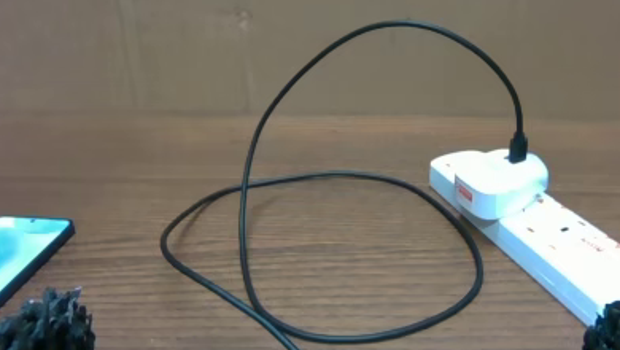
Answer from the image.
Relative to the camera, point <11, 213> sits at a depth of 48 centimeters.
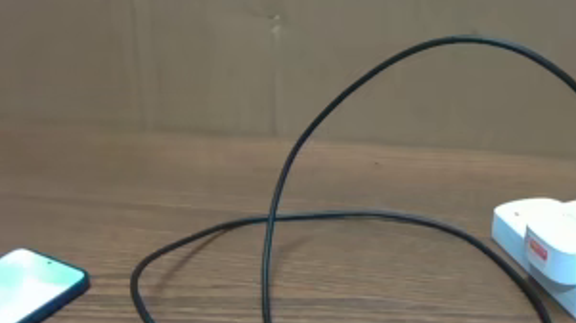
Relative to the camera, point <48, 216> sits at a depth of 52 centimeters.
